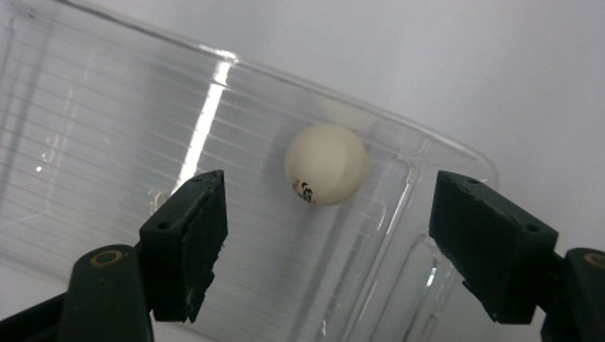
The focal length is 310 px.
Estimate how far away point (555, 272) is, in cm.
6.6
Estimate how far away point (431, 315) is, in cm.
18.7
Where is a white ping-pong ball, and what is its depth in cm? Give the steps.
Position in the image: (326, 164)
Endpoints: (296, 193), (355, 133)
Span in pixels = √((355 − 296)² + (193 − 133)²) = 84 px
Physical span ≈ 3.9 cm
Depth = focal length × physical span / span in pixels = 310 × 3.9 / 84 = 14.4 cm
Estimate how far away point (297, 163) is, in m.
0.141
